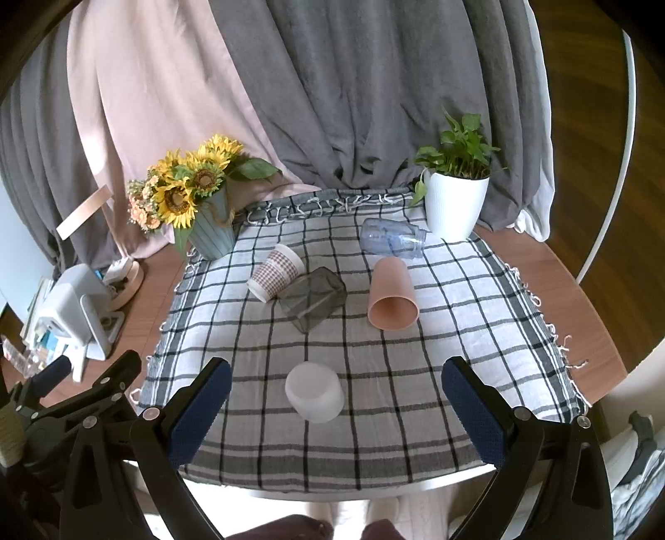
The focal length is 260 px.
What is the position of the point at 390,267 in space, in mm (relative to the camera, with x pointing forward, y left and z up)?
(394, -85, 28)

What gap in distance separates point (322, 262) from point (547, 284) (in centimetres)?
48.5

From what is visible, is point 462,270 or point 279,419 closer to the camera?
point 279,419

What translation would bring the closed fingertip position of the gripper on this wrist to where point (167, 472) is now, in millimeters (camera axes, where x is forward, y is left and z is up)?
(-88, 44, -11)

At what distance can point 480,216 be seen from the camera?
554 mm

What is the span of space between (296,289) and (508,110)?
557mm

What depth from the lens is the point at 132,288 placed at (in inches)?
20.65

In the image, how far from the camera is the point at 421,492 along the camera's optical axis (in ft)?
0.746

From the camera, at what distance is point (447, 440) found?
9.95 inches

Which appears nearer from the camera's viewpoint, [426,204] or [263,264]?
[263,264]

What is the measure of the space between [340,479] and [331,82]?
27.15 inches

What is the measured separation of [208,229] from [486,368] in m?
0.591

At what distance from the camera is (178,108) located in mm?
418

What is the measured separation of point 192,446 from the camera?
6.5cm

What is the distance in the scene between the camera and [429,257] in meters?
0.492

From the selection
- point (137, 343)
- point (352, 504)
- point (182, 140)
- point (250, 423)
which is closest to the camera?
point (352, 504)

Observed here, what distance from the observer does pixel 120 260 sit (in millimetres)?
563

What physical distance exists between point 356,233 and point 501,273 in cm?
32.7

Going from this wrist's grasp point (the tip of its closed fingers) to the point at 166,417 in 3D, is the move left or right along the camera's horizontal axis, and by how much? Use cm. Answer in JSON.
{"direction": "left", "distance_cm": 5.7}

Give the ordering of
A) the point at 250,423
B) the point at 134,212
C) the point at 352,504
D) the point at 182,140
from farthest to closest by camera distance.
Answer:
1. the point at 182,140
2. the point at 134,212
3. the point at 250,423
4. the point at 352,504

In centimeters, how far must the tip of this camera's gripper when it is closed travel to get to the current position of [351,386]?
22.4

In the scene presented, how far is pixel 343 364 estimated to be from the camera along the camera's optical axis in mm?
353

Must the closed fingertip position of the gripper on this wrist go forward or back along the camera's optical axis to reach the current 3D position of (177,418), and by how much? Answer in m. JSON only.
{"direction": "back", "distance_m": 0.067}

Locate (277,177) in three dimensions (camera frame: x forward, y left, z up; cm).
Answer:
(62.6, 15.7, 28.7)

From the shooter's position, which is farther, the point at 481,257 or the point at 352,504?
the point at 481,257

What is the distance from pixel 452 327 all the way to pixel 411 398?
0.136m

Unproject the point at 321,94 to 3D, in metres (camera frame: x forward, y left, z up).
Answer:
(0.436, 0.031, 0.410)
